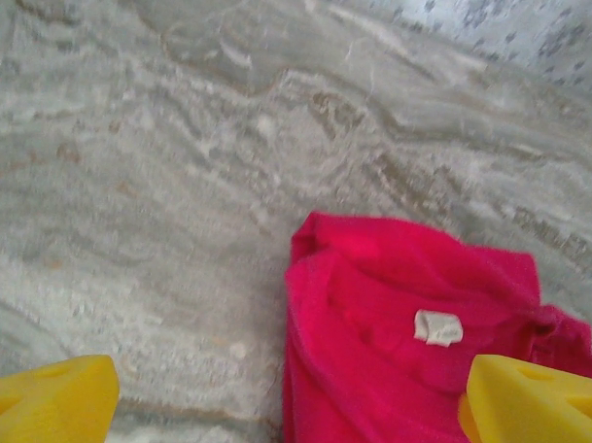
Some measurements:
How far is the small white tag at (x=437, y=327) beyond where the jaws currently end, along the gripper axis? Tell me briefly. Roughly 11.7 centimeters ahead of the tips.
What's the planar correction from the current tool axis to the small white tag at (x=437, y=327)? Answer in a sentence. Shift 9.0 centimeters right and 8.1 centimeters down.
